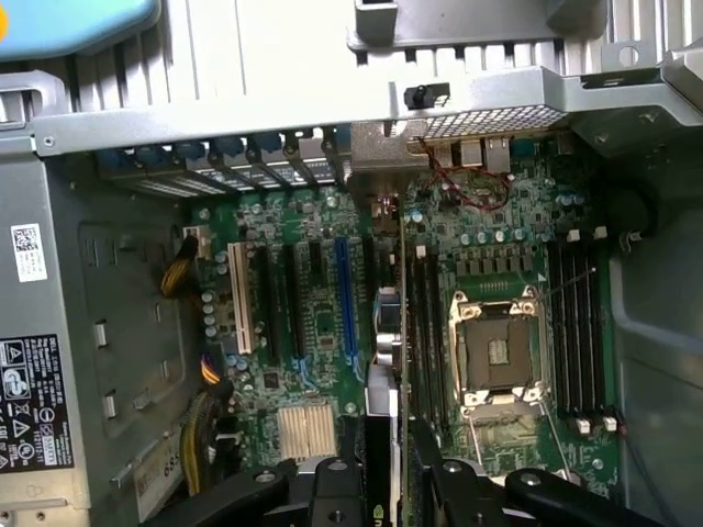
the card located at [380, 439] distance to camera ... 12 centimetres
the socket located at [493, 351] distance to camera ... 34 centimetres
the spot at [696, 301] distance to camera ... 25 centimetres
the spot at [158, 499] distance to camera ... 27 centimetres
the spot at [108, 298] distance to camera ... 23 centimetres
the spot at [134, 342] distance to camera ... 26 centimetres
